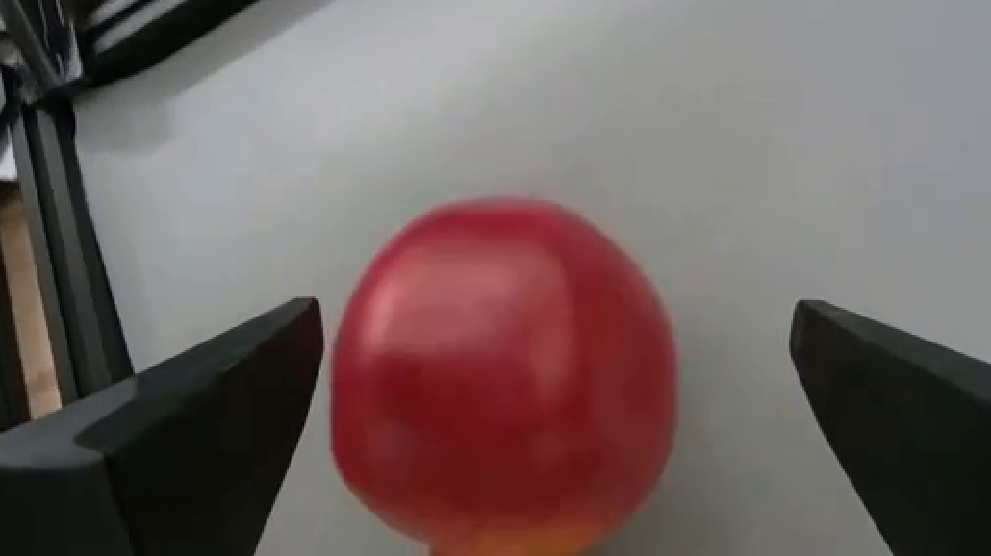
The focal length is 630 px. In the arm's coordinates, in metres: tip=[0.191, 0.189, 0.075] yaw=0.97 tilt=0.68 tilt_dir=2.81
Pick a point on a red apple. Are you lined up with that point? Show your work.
Red apple: pixel (508, 374)
Going straight down, the gripper lands at: (567, 332)
Gap right in the picture ≈ -0.010 m
Gap up in the picture ≈ -0.008 m
Picture right, in the arm's axes = (cos(yaw), sin(yaw)) = (cos(0.97), sin(0.97)) = (0.565, 0.825)
Picture up, in the arm's axes = (-sin(yaw), cos(yaw)) = (-0.825, 0.565)
Move = gap right × picture right + gap up × picture up = -0.010 × (0.565, 0.825) + (-0.008) × (-0.825, 0.565) = (0.001, -0.013) m
Target = tip + move = (0.191, 0.189) + (0.001, -0.013) = (0.192, 0.176) m
Distance to move = √(0.001² + (-0.013)²) = 0.013 m
Lined up (within 0.02 m)? 0.013 < 0.02, so yes
